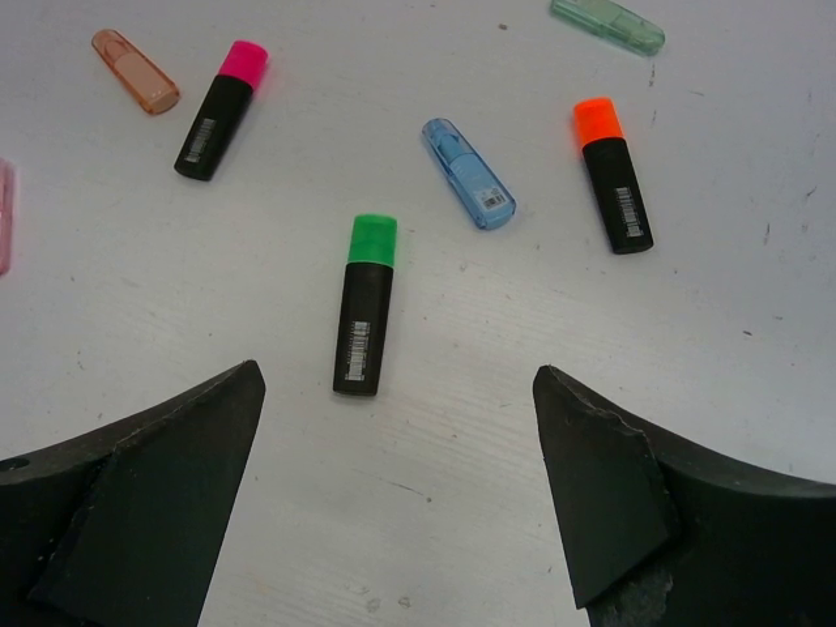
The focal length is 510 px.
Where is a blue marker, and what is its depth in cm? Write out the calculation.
Pixel: (469, 174)
Endpoints: (449, 184), (484, 160)
Span in pixels = √((484 - 449)² + (184 - 160)²) = 42 px
Actual span ≈ 2.6 cm
Depth = focal length × actual span / span in pixels = 510 × 2.6 / 42 = 31.6 cm
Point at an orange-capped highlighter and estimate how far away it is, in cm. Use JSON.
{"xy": [613, 183], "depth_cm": 30.6}
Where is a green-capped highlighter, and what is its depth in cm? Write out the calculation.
Pixel: (363, 307)
Endpoints: (354, 395), (376, 215)
Span in pixels = √((376 - 354)² + (395 - 215)²) = 181 px
Actual span ≈ 10.6 cm
Depth = focal length × actual span / span in pixels = 510 × 10.6 / 181 = 29.9 cm
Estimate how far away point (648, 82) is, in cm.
34.9
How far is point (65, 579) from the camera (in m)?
0.069
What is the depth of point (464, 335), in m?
0.289
